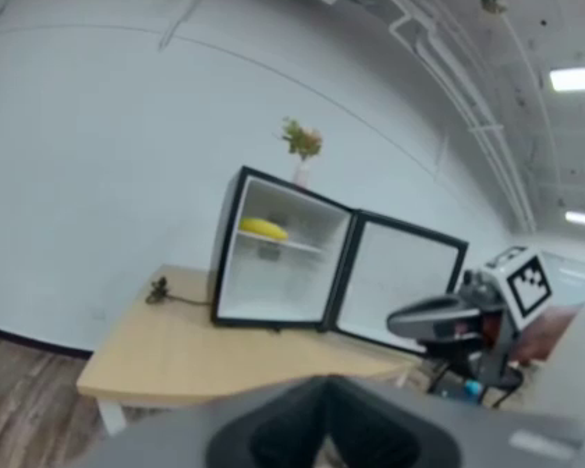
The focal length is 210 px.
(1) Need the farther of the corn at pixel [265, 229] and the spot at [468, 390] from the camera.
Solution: spot at [468, 390]
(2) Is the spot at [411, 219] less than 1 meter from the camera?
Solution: no
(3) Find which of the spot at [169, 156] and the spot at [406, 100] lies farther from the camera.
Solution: spot at [406, 100]
